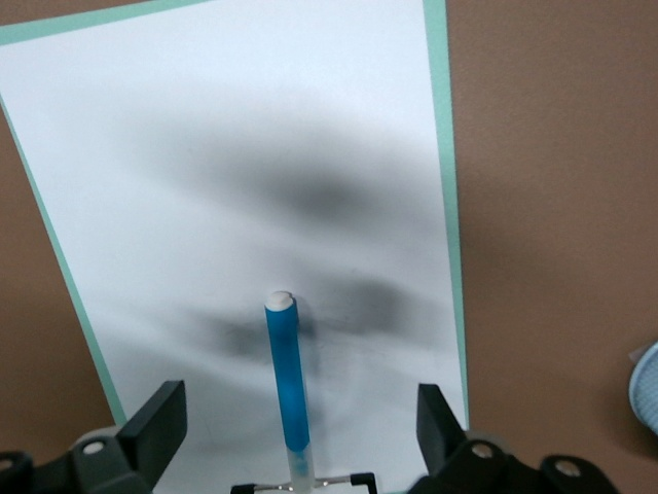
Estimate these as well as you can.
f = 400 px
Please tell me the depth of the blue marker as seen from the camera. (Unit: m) 0.223 m.
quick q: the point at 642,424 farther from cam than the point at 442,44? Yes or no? Yes.
